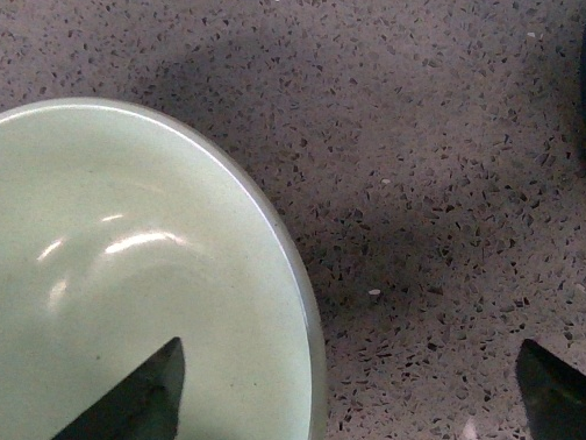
the point at (385,269) observed depth - 0.142 metres
direct distance the point at (154,232)–the point at (120,283) - 0.022 metres
the point at (504,174) distance from viewpoint - 0.137 metres
the point at (61,150) distance from viewpoint - 0.120 metres
